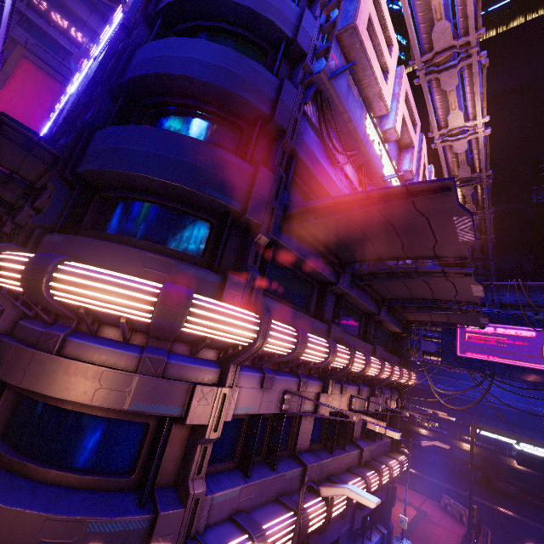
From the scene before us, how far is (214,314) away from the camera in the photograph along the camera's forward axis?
211 inches

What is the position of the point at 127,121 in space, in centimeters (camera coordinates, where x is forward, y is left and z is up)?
(772, 409, 426)

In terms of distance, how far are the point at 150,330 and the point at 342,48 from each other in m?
9.86

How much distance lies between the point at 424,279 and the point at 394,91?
25.9 feet

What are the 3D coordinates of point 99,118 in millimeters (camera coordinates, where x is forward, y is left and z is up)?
(7695, 4894, 4341)

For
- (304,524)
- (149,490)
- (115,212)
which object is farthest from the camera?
(304,524)

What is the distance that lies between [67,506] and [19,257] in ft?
14.9

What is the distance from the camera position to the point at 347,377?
11680 millimetres

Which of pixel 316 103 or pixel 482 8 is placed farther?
pixel 482 8

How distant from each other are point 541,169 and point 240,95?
81.5 meters

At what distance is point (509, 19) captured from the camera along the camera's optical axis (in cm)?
6531

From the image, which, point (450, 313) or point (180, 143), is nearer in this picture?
point (180, 143)

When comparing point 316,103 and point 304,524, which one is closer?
point 304,524

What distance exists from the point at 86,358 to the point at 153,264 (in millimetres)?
2164

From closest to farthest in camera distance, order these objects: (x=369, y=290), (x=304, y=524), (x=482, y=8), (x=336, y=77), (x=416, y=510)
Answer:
1. (x=304, y=524)
2. (x=336, y=77)
3. (x=369, y=290)
4. (x=416, y=510)
5. (x=482, y=8)

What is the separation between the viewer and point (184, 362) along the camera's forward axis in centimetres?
577

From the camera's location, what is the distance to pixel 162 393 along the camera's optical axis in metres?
5.34

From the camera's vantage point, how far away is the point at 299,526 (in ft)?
23.7

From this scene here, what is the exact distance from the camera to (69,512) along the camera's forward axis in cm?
459

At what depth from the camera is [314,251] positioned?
369 inches

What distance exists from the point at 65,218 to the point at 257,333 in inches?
214

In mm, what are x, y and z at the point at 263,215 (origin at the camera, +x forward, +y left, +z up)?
(6984, 229, 1451)

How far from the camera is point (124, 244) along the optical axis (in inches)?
246
